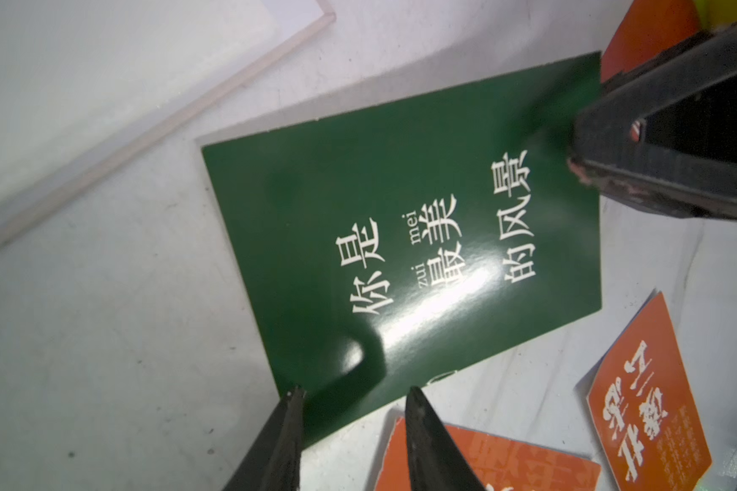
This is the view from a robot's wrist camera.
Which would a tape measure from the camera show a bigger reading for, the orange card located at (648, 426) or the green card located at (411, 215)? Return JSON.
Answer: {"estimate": "the orange card"}
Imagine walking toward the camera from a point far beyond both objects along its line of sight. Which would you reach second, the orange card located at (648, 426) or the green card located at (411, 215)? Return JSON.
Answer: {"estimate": "the green card"}
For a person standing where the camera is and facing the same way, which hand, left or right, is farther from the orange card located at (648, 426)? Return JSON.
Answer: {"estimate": "left"}
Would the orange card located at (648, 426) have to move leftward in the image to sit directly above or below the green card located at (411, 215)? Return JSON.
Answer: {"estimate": "yes"}
